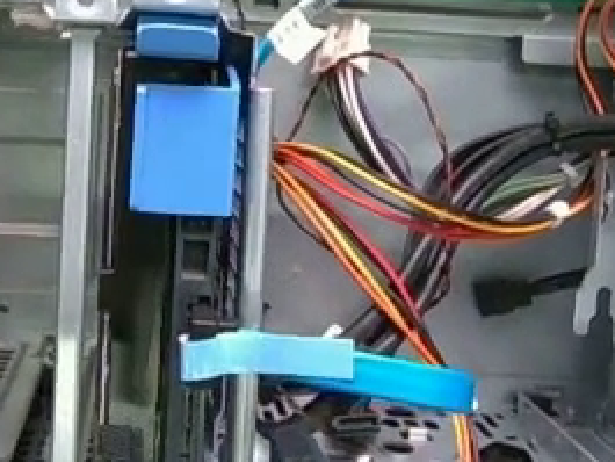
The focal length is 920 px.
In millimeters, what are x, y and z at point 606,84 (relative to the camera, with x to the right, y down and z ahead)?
(106, -53, 346)

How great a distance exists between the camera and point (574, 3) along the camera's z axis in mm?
335

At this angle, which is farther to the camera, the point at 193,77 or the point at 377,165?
the point at 377,165

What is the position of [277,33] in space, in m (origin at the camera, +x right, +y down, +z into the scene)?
(-0.009, -0.058, 0.269)

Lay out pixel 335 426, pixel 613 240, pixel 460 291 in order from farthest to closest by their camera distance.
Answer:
pixel 460 291
pixel 613 240
pixel 335 426

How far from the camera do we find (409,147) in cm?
34.7

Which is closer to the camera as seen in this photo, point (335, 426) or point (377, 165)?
point (335, 426)

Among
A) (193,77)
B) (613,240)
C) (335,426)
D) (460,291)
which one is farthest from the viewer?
(460,291)

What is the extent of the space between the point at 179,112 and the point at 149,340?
0.049 meters

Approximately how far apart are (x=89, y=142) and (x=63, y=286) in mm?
30

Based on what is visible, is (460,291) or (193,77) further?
(460,291)

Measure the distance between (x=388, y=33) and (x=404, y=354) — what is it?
113mm

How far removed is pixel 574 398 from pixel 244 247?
219 mm

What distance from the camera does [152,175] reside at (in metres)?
0.182

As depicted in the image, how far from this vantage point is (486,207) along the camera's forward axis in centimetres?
32.4

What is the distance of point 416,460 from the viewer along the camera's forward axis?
310mm

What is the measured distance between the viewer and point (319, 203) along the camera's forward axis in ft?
0.928

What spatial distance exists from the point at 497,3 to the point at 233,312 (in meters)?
0.188

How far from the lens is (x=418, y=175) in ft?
1.144

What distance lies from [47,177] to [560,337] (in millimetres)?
202

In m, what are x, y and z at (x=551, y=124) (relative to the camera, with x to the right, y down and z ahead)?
(0.074, -0.034, 0.297)

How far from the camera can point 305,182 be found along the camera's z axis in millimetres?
299

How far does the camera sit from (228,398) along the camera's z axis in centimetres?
20.4
